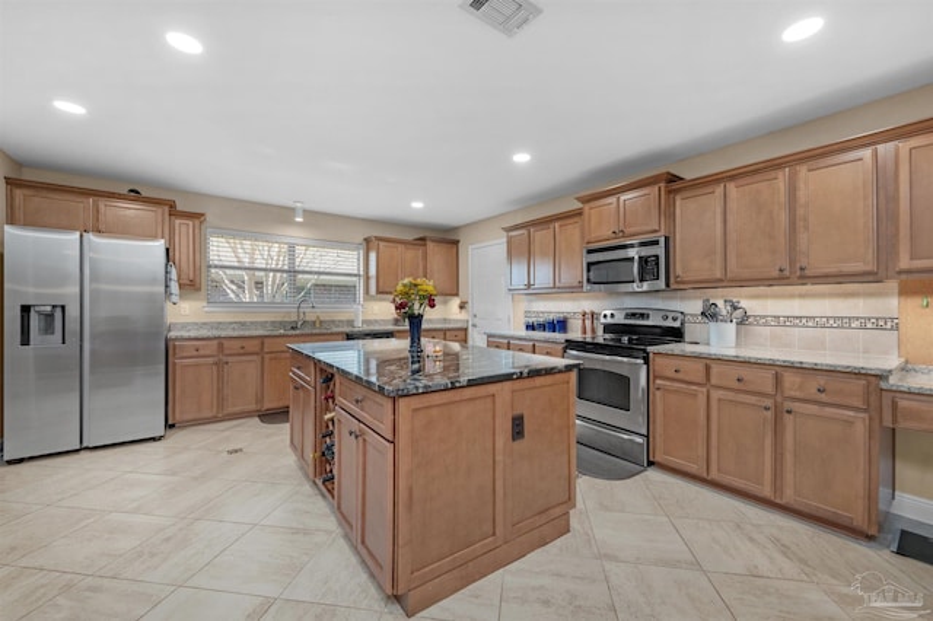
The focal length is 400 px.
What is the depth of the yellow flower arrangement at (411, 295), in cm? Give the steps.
Edge pixels: (392, 296), (436, 296)
True size ≈ 27.1 cm
Apparent size = 436 - 392 = 44 px
Depth = focal length · true size / apparent size = 400 · 27.1 / 44 = 246.4 cm
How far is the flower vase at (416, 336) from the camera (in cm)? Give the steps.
Edge pixels: (415, 313), (415, 359)
True size ≈ 29.1 cm
Apparent size = 359 - 313 = 46 px
Depth = focal length · true size / apparent size = 400 · 29.1 / 46 = 253.0 cm
